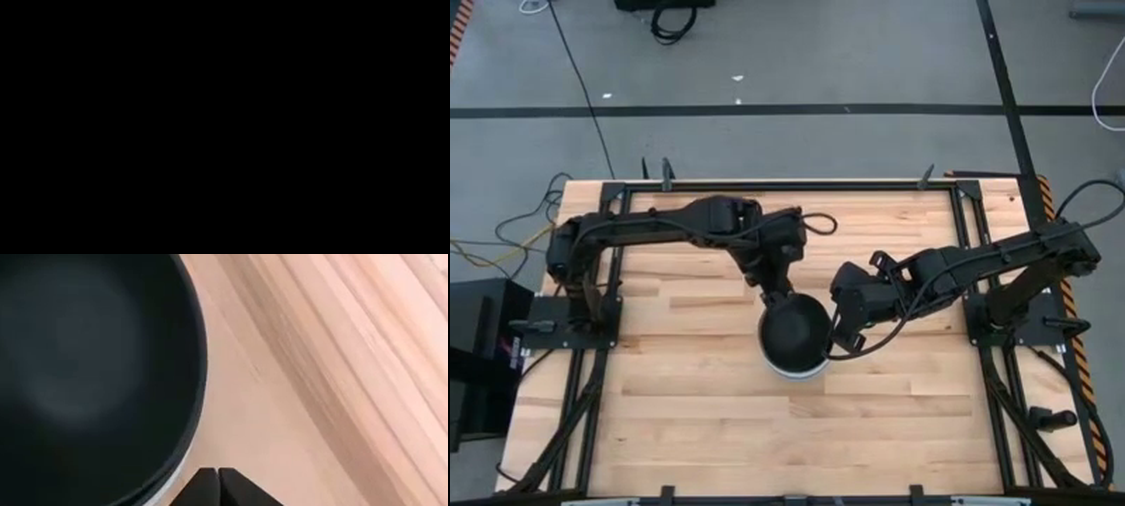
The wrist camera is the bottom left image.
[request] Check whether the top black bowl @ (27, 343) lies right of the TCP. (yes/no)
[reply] No
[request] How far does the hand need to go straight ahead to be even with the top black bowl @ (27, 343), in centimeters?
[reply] Roughly 12.0 centimeters.
